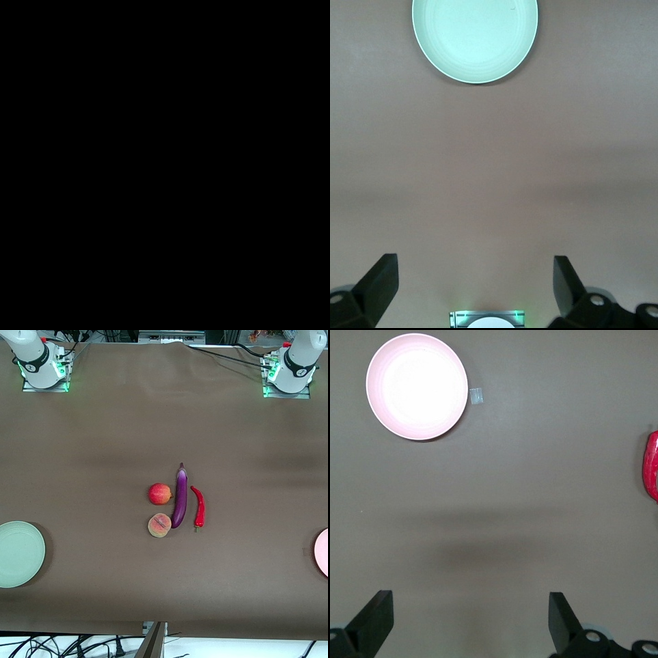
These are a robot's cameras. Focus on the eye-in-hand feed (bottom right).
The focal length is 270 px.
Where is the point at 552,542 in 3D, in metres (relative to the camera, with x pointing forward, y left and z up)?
(0.597, -0.131, -0.108)

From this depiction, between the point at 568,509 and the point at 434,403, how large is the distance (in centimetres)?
36.2

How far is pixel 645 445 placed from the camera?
57.0cm

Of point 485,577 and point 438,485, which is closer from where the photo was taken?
point 438,485

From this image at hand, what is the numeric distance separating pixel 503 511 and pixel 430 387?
29.7 centimetres

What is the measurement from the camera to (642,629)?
0.640m

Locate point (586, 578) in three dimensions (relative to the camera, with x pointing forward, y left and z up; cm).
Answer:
(61.4, -21.4, -19.6)

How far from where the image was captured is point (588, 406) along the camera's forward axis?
0.552m

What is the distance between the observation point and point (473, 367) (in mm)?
533

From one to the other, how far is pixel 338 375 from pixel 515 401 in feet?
1.187

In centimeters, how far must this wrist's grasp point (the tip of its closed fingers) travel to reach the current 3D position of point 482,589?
47.3

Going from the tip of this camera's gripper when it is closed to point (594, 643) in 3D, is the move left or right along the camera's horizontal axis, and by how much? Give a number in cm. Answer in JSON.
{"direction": "right", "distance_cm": 5.2}

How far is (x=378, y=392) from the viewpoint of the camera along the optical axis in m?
0.517

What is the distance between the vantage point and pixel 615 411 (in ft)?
1.824

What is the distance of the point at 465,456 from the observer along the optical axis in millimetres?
560

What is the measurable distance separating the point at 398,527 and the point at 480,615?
0.927 feet

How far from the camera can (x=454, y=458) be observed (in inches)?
22.04

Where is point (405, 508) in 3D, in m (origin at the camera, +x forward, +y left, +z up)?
(0.573, 0.193, -0.032)

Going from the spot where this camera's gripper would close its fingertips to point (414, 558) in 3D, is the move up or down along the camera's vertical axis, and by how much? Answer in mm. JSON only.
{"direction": "down", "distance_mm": 82}

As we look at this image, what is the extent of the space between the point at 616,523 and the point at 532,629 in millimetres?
320

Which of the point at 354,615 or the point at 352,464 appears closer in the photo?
the point at 352,464

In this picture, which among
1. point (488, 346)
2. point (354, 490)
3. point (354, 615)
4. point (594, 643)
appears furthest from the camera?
point (354, 615)

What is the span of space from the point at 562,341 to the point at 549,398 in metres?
0.113

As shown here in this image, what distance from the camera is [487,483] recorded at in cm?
57.1

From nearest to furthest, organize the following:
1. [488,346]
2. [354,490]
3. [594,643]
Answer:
[594,643], [488,346], [354,490]

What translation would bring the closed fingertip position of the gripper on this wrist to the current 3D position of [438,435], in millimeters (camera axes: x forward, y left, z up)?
(367, 98, 181)
